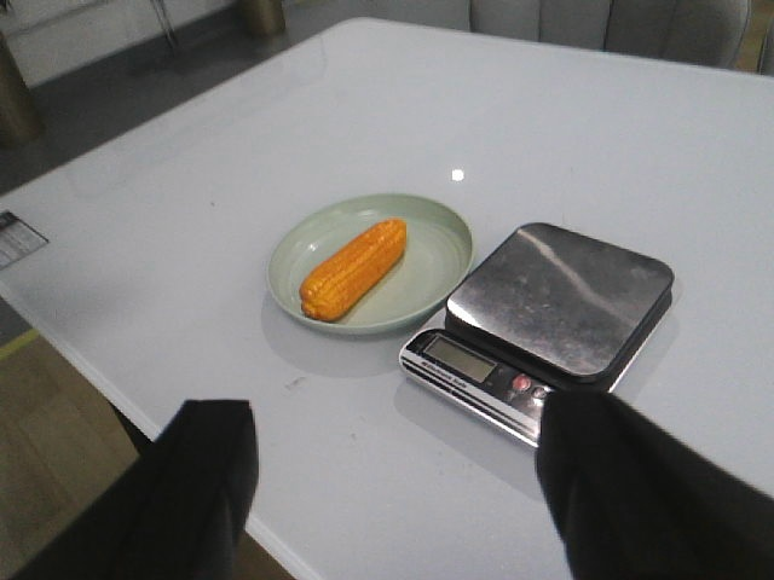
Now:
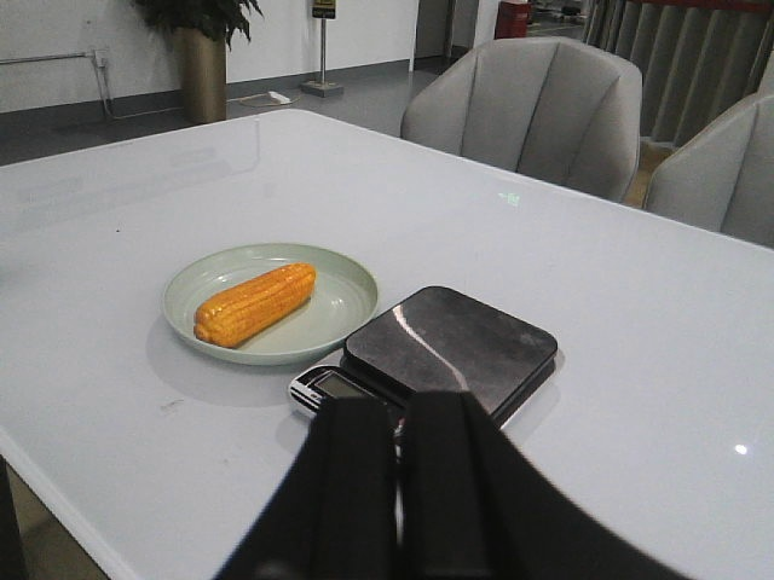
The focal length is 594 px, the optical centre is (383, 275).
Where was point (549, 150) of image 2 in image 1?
[642, 11]
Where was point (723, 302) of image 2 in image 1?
out of view
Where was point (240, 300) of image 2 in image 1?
[337, 272]
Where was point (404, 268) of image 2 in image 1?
[495, 199]
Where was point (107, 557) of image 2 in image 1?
[268, 538]
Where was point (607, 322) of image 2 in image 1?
[727, 228]
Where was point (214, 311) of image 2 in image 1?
[316, 287]
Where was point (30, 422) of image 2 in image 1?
hidden
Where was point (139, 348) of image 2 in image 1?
[255, 328]
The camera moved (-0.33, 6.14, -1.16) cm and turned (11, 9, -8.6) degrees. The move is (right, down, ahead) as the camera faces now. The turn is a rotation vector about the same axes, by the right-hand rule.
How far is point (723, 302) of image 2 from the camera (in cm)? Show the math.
Match in image 1: out of view, so can't triangulate
Depth by eye: about 65.6 cm
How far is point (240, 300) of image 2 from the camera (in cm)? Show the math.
Match in image 1: (337, 272)
Lens distortion: small
Without the rotation = (337, 272) rotated by (-11, -9, 8.6) degrees = (232, 374)
Disparity in y = 374 - 300 = 74 px
Pixels from centre = 374 - 275 = 99 px
Depth = (focal length * move down - pixels from centre * move ahead) / disparity = (594 * 6.14 - 99 * (-1.16)) / 74 = (3647.16 - (-114.84)) / 74 = 3762 / 74 = 50.8 cm
